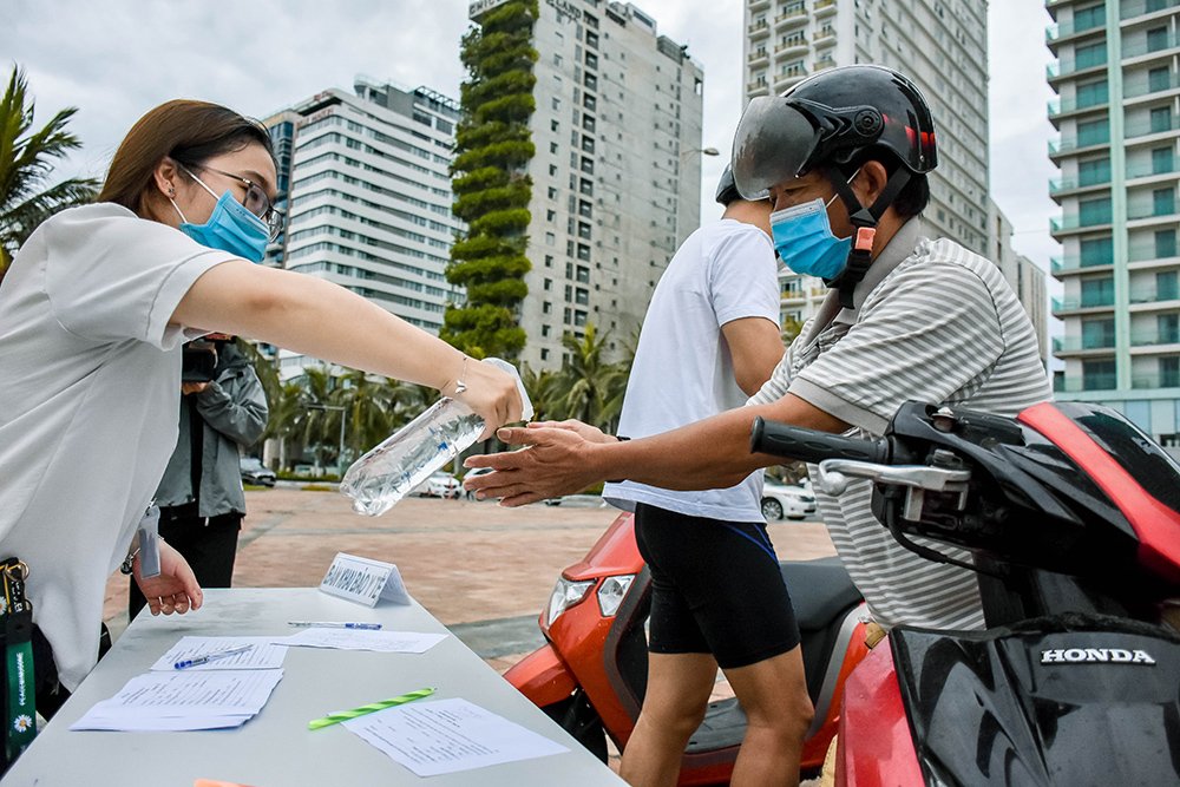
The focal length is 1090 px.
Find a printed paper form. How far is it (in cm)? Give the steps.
Pixel: (448, 736)
Edges: (345, 725), (566, 748)
Size in the image = √((566 − 345)² + (748 − 725)²) = 222 px
True size ≈ 24.6 cm
Distance from the camera = focal length × true size / size in the image = 1090 × 24.6 / 222 = 120.8 cm
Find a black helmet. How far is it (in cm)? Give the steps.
Pixel: (832, 126)
Edges: (733, 150), (929, 107)
Size in the image = √((929 − 733)² + (150 − 107)²) = 201 px
True size ≈ 27.7 cm
Distance from the camera = focal length × true size / size in the image = 1090 × 27.7 / 201 = 150.2 cm
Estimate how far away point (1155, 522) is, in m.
0.920
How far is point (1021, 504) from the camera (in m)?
0.953
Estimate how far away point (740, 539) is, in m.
1.801
